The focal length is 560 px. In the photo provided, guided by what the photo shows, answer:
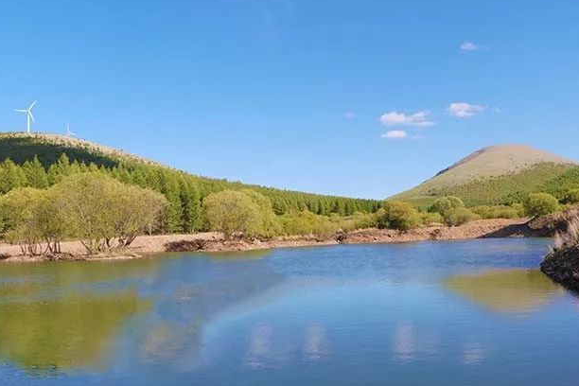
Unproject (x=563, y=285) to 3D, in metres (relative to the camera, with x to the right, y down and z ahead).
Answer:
(14.34, 4.83, 28.98)

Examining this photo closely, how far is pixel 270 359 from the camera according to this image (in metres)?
16.0

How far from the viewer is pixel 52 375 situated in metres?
15.3

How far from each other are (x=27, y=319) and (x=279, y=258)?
36712mm

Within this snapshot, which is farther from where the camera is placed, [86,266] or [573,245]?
[86,266]

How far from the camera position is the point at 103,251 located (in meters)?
68.7

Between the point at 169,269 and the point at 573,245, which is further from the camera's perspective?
the point at 169,269

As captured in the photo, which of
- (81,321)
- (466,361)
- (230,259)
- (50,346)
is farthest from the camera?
(230,259)

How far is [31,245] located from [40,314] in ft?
156

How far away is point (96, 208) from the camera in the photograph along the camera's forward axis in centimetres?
6655

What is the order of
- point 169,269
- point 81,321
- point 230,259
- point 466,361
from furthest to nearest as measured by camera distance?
point 230,259
point 169,269
point 81,321
point 466,361

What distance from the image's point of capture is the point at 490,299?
25.4 m

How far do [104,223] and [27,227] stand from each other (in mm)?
8400

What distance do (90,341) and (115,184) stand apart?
5316 cm

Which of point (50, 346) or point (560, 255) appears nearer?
point (50, 346)

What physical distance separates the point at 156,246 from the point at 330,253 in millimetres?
26879

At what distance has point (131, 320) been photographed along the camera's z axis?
910 inches

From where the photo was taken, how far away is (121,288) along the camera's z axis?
3480 cm

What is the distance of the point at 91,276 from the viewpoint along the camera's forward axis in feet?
141

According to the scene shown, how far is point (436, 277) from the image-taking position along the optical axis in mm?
36065

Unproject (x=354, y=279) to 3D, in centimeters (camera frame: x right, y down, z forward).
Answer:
(433, 578, 3712)

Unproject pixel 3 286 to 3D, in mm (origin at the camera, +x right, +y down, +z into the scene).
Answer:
(-19436, 6328, 37987)

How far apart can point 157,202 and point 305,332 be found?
62.0m
